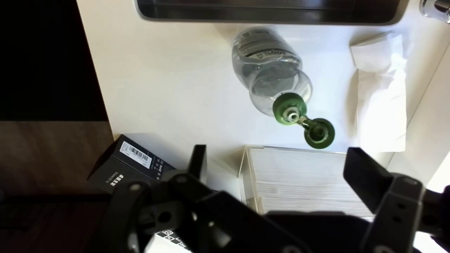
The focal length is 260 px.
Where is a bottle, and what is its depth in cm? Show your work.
Location: (274, 79)
Endpoints: (254, 106), (306, 76)
Span in pixels = sqrt((306 - 254)^2 + (106 - 76)^2) = 60 px
True span ≈ 6.0 cm
Depth = focal length * true span / span in pixels = 260 * 6.0 / 60 = 26.0 cm
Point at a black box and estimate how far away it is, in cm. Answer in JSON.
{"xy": [127, 163], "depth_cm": 46.2}
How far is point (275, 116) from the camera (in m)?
0.242
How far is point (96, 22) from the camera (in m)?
0.383
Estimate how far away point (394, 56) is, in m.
0.393
